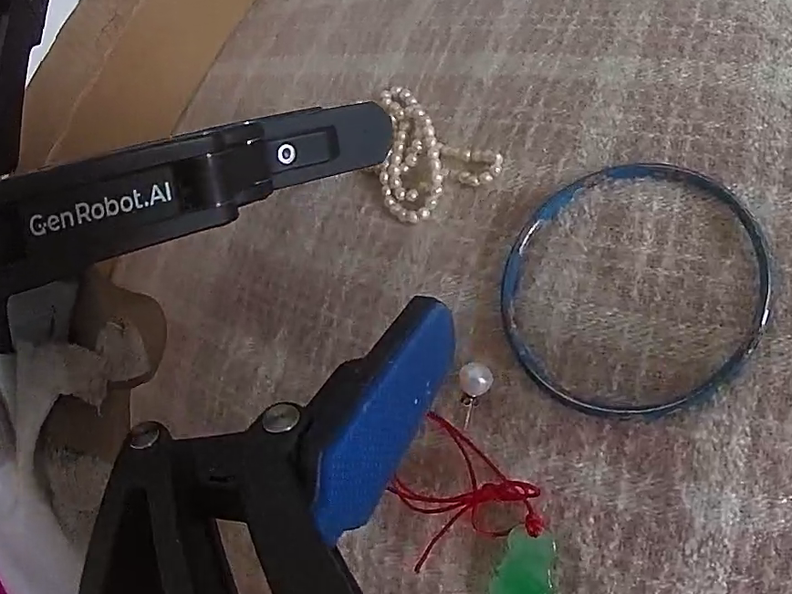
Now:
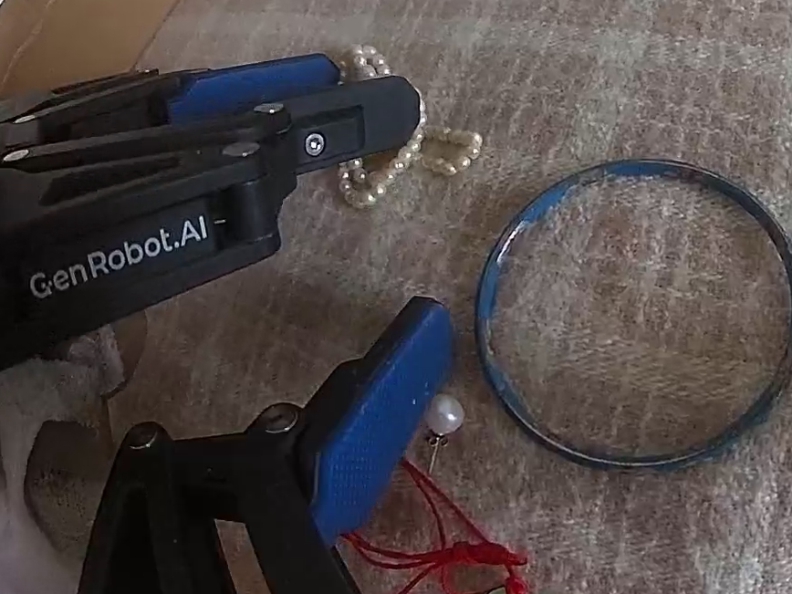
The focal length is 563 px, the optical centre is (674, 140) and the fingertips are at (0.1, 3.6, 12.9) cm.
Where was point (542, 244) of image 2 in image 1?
[555, 238]
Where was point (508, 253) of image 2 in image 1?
[528, 246]
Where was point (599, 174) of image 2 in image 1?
[600, 178]
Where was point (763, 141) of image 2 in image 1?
[736, 144]
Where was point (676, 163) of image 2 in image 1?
[663, 166]
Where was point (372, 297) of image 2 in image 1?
[414, 290]
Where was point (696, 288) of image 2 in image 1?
[680, 267]
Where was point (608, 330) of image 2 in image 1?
[608, 304]
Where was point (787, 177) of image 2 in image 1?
[757, 172]
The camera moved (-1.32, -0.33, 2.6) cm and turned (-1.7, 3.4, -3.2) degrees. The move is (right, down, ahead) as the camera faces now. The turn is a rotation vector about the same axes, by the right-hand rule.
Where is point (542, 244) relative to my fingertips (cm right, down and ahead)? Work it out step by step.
In image 1: (555, 238)
Lens distortion: small
Without the rotation = (555, 238) rotated by (1.7, -3.4, 3.2) degrees = (515, 214)
Disparity in y = 214 - 244 = -30 px
Pixels from centre = 214 - 140 = 74 px
Depth = (focal length * move down - pixels from centre * move ahead) / disparity = (563 * (-0.33) - 74 * 2.6) / (-30) = (-185.79 - 192.4) / (-30) = -378.19 / (-30) = 12.6 cm
Right of the camera = (x - centre x) * depth / focal length = (542 - 674) * 12.6 / 563 = -3.0 cm
Down from the camera = (y - centre y) * depth / focal length = (244 - 140) * 12.6 / 563 = 2.3 cm
Offset = (right, down, depth) - fingertips = (-3.0, 2.3, 12.6) - (0.1, 3.6, 12.9) = (-3.1, -1.3, -0.3) cm
Between the fingers? maybe
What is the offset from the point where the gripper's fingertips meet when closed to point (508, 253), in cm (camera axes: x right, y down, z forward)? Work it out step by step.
In image 1: (528, 246)
Lens distortion: small
Without the rotation = (528, 246) rotated by (1.7, -3.4, 3.2) degrees = (487, 221)
Disparity in y = 221 - 253 = -32 px
Pixels from centre = 221 - 140 = 81 px
Depth = (focal length * move down - pixels from centre * move ahead) / disparity = (563 * (-0.33) - 81 * 2.6) / (-32) = (-185.79 - 210.6) / (-32) = -396.39 / (-32) = 12.4 cm
Right of the camera: about -3.8 cm
Down from the camera: about 2.6 cm
Offset = (right, down, depth) - fingertips = (-3.8, 2.6, 12.4) - (0.1, 3.6, 12.9) = (-3.9, -1.0, -0.5) cm
Between the fingers? maybe
